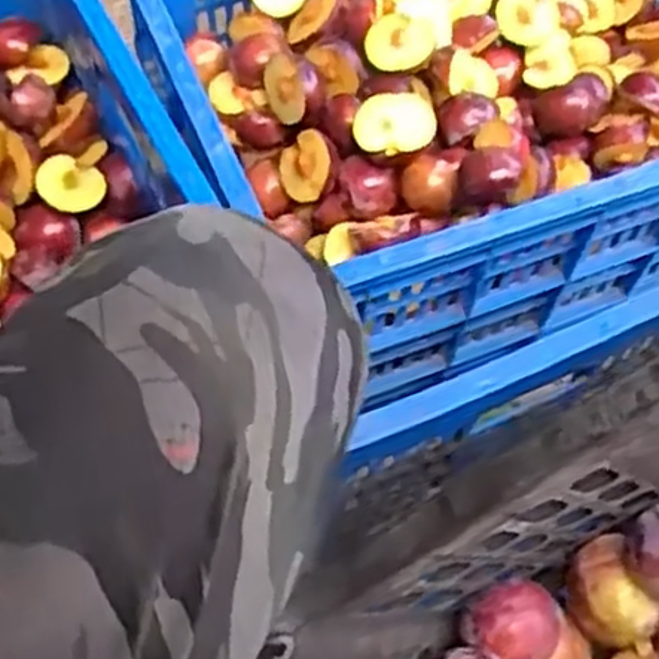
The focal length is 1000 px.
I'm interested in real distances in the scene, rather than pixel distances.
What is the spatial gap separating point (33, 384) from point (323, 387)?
0.099 m

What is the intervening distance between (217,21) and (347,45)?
5.84 inches

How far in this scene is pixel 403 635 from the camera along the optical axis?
0.547 m

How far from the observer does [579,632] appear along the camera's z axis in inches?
22.22

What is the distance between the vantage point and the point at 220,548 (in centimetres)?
34.9

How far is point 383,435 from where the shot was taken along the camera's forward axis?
0.543 metres

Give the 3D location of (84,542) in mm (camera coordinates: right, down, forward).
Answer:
(-78, 66, 333)

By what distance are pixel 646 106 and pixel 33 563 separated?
2.110 ft

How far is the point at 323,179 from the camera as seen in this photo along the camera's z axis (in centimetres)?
73.8

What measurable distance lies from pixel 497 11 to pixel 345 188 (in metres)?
0.219

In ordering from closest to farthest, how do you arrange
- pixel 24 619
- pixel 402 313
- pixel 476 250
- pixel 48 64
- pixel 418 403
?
pixel 24 619
pixel 418 403
pixel 476 250
pixel 402 313
pixel 48 64

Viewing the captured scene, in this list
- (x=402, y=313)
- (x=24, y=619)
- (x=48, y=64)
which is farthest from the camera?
(x=48, y=64)

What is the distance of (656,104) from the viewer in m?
0.802

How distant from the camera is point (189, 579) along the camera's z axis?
1.137ft

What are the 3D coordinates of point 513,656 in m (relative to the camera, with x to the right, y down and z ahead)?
(0.093, 0.161, 0.520)

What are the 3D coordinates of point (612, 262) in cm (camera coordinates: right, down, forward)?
(21.6, -5.2, 75.6)

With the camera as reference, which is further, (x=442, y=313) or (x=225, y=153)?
(x=442, y=313)

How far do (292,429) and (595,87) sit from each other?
23.08 inches

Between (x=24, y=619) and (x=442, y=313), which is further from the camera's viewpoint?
(x=442, y=313)

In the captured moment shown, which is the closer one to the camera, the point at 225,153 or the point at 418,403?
the point at 418,403

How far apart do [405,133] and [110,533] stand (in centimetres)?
45.4

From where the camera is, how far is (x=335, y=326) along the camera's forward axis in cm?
35.9

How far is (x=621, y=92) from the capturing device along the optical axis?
2.648 ft
